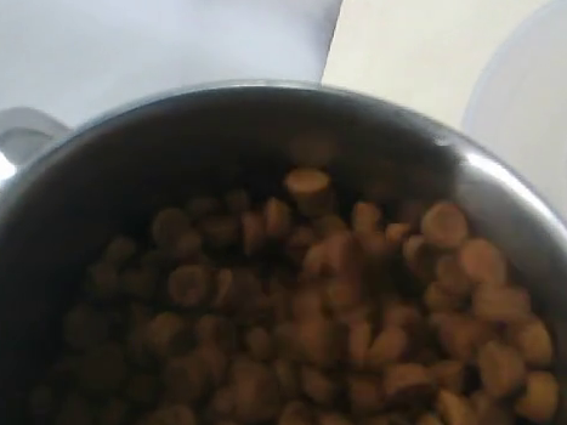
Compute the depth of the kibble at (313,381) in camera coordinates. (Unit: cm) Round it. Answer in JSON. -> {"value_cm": 8}
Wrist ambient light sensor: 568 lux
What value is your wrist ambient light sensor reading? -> 568 lux
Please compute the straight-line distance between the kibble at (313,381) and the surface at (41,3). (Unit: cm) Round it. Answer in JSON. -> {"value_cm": 32}
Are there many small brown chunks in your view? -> Yes, there are many small brown chunks in view.
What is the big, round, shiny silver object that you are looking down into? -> A metal pot
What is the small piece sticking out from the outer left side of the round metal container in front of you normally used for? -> It looks like a handle, which is used for gripping and lifting the container.
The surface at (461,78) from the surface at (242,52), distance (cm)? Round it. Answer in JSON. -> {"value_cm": 15}
